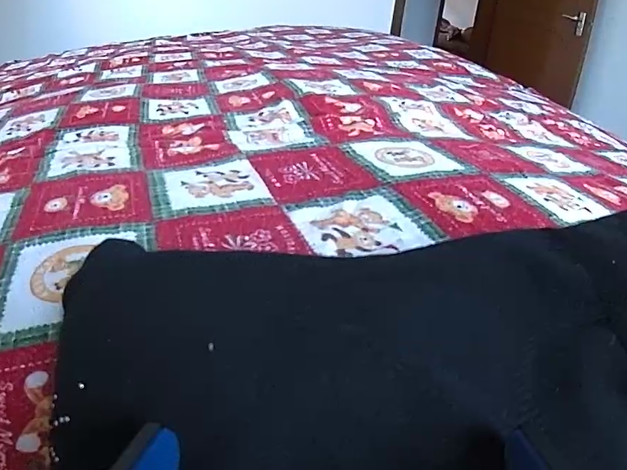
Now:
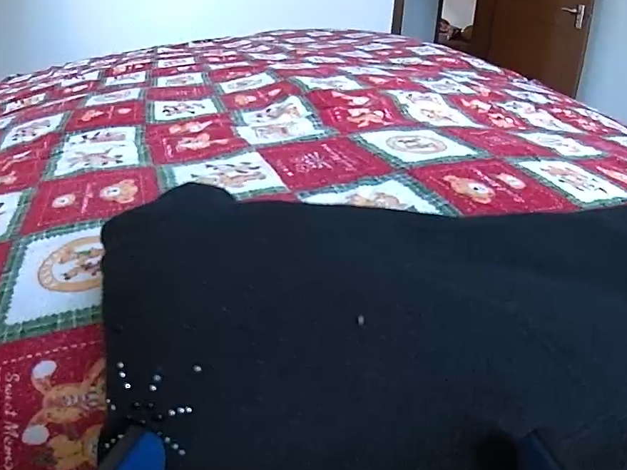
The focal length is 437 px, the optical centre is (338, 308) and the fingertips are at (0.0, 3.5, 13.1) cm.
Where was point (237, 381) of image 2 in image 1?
[215, 404]
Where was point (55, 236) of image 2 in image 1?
[47, 243]
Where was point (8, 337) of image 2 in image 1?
[2, 346]
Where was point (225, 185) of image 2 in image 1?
[213, 194]
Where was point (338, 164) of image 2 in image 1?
[325, 176]
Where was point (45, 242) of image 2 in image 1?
[37, 249]
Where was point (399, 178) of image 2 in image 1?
[384, 193]
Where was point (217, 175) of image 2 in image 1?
[207, 184]
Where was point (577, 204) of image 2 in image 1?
[559, 224]
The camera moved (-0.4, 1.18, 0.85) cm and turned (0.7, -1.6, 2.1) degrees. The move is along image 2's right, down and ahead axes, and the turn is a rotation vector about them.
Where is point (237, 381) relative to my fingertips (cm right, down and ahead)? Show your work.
Same point in image 1: (215, 404)
Lens distortion: too large to triangulate
Estimated depth ≈ 12.2 cm
Right of the camera = (x − centre x) × depth ÷ focal length = (237 − 338) × 12.2 ÷ 437 = -2.8 cm
Down from the camera = (y − centre y) × depth ÷ focal length = (381 − 308) × 12.2 ÷ 437 = 2.0 cm
Offset = (right, down, depth) − fingertips = (-2.8, 2.0, 12.2) − (0.0, 3.5, 13.1) = (-2.8, -1.5, -0.9) cm
Would the fingertips close on that exact spot? maybe
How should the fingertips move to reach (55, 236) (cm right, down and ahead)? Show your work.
Same point in image 1: (47, 243)
Lens distortion: too large to triangulate
Estimated depth ≈ 21.1 cm
Right of the camera ≈ -16.3 cm
Down from the camera ≈ -4.1 cm
Offset = (right, down, depth) − fingertips = (-16.3, -4.1, 21.1) − (0.0, 3.5, 13.1) = (-16.3, -7.6, 8.0) cm
Would the fingertips close on that exact spot? no
